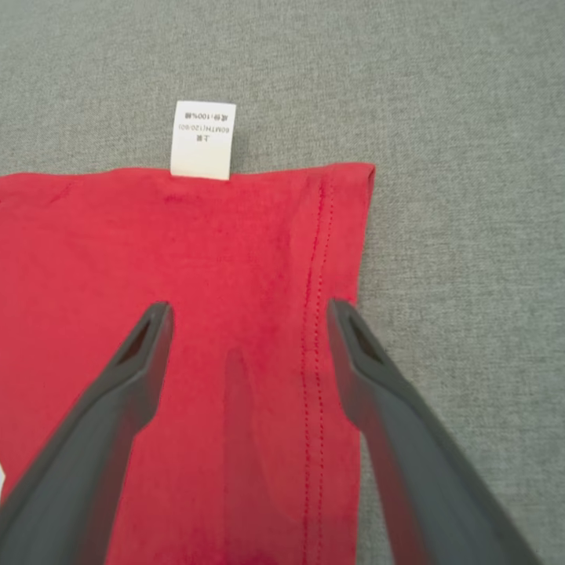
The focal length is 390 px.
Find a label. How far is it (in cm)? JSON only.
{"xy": [202, 140], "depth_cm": 16.4}
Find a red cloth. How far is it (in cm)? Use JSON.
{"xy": [45, 251], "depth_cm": 18.6}
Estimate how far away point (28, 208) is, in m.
0.196
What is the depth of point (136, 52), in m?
0.217
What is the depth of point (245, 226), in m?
0.163
